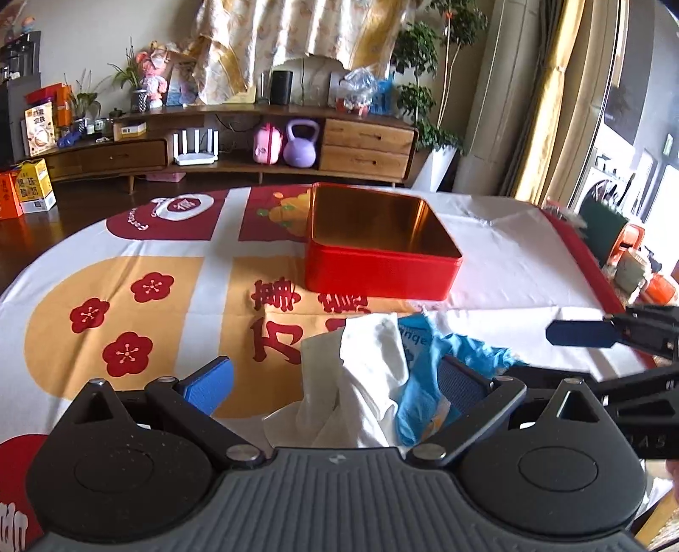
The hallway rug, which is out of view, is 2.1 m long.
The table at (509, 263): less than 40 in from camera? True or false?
True
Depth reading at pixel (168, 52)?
49.9 in
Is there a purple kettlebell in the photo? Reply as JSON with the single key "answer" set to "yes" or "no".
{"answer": "yes"}
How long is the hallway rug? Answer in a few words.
2.1 m long
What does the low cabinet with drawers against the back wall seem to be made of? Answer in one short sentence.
The cabinet seems to be made of wood.
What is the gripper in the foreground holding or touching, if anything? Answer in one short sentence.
The gripper's jaws are open and it doesn't appear to be holding anything.
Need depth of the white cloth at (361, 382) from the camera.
7.6 in
